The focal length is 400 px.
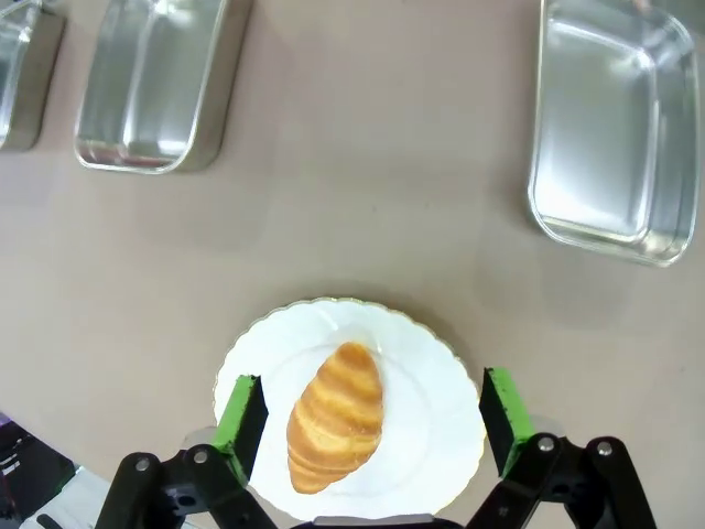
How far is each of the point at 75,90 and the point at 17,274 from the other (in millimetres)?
234

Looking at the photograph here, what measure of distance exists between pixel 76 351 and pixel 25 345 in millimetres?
116

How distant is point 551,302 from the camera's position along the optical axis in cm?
26.9

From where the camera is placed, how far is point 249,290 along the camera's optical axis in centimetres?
30.7

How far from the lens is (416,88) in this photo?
0.26 metres

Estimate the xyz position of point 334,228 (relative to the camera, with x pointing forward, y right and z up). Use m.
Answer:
(0.288, -0.014, 0.032)

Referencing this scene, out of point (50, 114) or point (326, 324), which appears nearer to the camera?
point (326, 324)

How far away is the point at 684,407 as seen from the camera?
0.26 meters

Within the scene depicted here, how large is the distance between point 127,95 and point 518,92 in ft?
1.07

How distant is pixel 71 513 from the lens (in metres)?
0.42

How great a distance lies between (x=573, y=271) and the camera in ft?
0.86

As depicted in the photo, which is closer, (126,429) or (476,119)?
(476,119)

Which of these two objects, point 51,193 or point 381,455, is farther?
point 51,193

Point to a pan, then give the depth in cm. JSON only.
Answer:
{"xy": [153, 83], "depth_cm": 29.0}

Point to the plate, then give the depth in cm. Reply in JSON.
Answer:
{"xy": [452, 375], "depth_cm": 27.5}

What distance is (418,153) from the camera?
270 millimetres

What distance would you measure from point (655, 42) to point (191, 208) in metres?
0.40

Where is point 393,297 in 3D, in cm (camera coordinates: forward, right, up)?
(28.9, 3.0, -1.7)

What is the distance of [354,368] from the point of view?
0.889 feet

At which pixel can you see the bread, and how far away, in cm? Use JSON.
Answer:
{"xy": [337, 417], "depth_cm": 26.6}
